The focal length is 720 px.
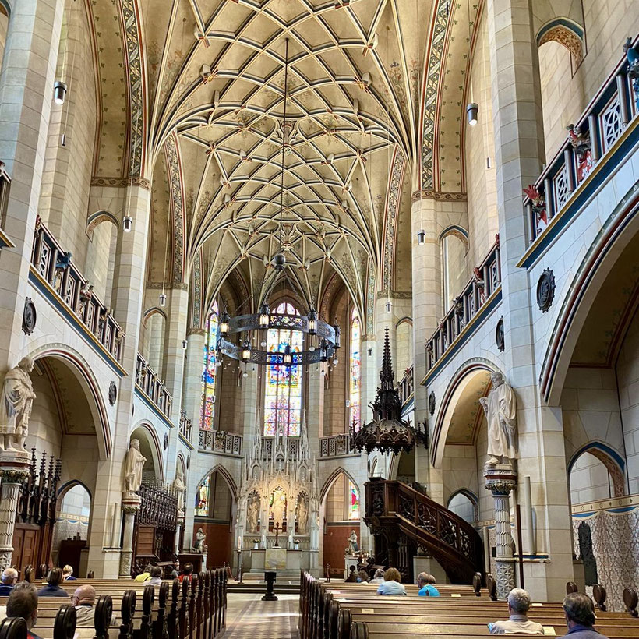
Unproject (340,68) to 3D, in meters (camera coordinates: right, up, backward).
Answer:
(0.61, 7.40, -21.28)

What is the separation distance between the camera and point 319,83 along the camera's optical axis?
72.2 feet

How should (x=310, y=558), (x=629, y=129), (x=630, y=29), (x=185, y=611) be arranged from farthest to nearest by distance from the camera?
(x=310, y=558) → (x=630, y=29) → (x=185, y=611) → (x=629, y=129)

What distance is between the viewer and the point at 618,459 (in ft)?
33.2

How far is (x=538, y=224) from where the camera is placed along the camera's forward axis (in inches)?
422

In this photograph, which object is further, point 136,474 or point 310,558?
point 310,558

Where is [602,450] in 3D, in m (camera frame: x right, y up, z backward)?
(4.02, -1.85, -10.25)

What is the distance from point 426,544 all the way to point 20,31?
12071 millimetres

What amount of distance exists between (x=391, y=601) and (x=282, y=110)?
61.5 ft

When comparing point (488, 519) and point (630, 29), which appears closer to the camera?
point (630, 29)

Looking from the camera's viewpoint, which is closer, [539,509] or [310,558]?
[539,509]

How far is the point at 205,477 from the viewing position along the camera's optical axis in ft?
99.2

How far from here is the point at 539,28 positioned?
12.5 m

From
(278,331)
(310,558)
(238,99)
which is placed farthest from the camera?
(278,331)

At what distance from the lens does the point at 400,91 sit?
20.0 metres

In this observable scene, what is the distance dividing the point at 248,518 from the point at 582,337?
2221cm

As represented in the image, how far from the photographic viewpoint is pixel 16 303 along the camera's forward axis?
411 inches

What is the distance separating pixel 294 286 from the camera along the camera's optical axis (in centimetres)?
3422

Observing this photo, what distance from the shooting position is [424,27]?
728 inches

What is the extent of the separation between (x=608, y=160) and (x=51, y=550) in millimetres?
13127

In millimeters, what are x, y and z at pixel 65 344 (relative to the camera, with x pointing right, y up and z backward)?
(-4617, -447, -13156)

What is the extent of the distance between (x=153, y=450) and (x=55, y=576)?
50.0 feet

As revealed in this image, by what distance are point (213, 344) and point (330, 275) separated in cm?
633
